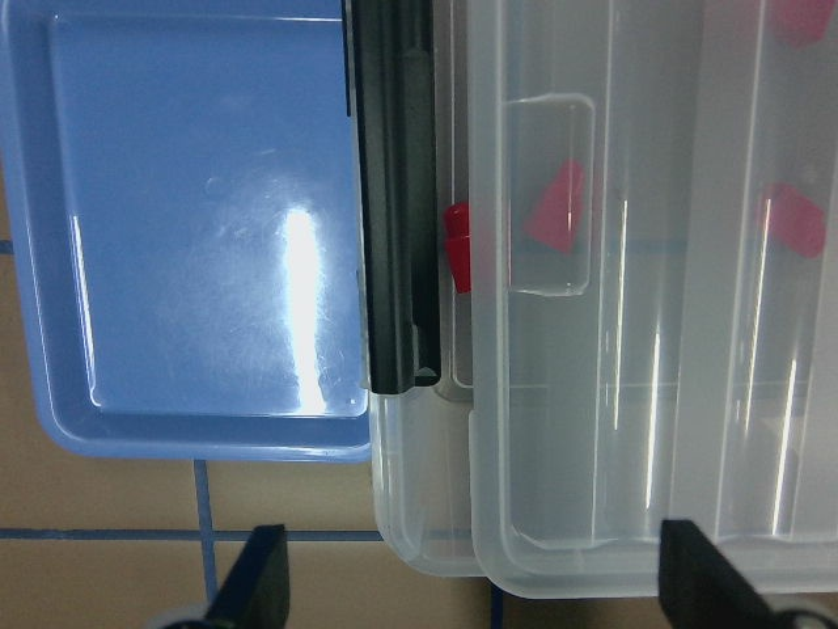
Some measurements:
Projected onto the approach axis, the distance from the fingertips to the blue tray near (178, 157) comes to 28 cm.
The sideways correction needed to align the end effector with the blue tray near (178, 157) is 18 cm left.
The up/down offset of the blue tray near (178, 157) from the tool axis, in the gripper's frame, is 14 cm up.
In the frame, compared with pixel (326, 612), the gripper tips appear higher.
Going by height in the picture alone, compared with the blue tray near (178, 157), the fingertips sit lower.
